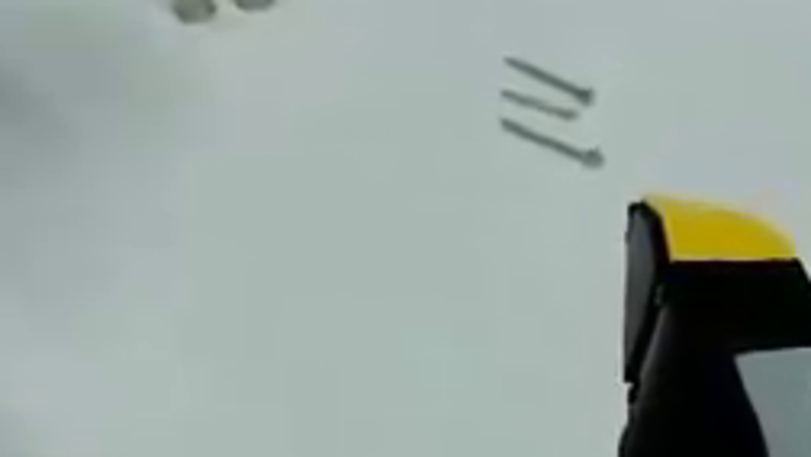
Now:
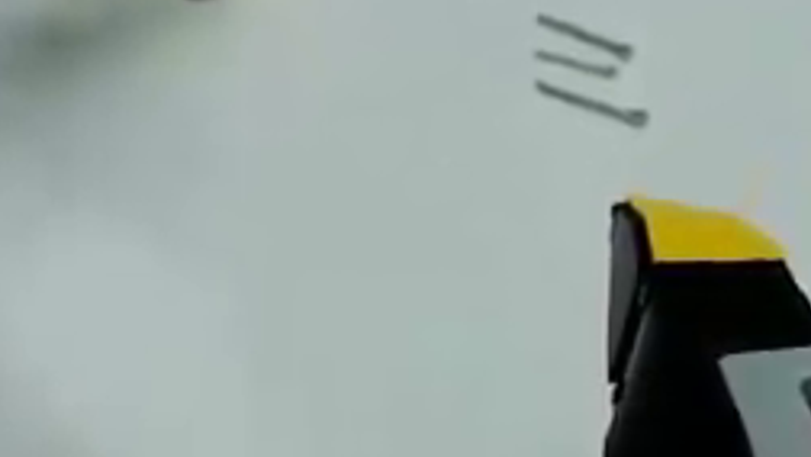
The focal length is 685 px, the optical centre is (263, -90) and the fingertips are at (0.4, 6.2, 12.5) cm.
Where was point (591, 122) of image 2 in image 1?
[551, 161]
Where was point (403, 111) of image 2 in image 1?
[378, 140]
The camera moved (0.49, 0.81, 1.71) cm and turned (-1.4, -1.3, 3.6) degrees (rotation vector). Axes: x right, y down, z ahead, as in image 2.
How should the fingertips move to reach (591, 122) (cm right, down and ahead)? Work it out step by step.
In image 1: (551, 161)
Lens distortion: too large to triangulate
Depth ≈ 24.1 cm
Right of the camera ≈ 13.1 cm
Down from the camera ≈ 8.5 cm
Offset = (right, down, depth) − fingertips = (13.1, 8.5, 24.1) − (0.4, 6.2, 12.5) = (12.7, 2.3, 11.6) cm
Would closing now pinch that exact spot? no
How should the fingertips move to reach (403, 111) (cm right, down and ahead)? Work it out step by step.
In image 1: (378, 140)
Lens distortion: small
With the camera's turn undone = (378, 140) rotated by (1.4, 1.3, -3.6) degrees = (407, 114)
Disparity in x = 407 − 403 = 4 px, too small to triangulate
Depth ≈ 27.4 cm
Right of the camera ≈ 5.9 cm
Down from the camera ≈ 8.4 cm
Offset = (right, down, depth) − fingertips = (5.9, 8.4, 27.4) − (0.4, 6.2, 12.5) = (5.5, 2.2, 14.9) cm
Would closing now pinch that exact spot? no
